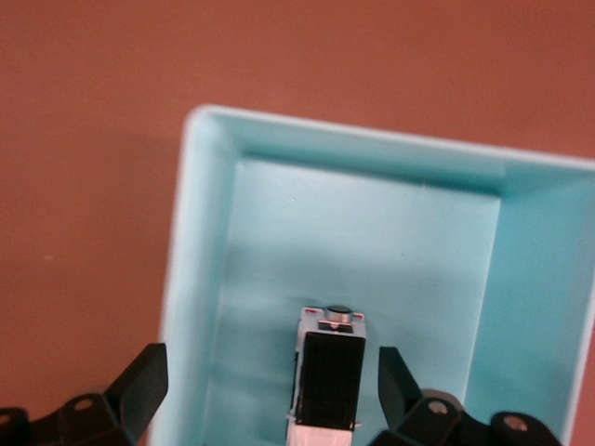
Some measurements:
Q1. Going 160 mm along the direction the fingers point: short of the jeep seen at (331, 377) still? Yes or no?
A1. no

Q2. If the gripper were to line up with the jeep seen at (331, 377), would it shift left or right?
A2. right

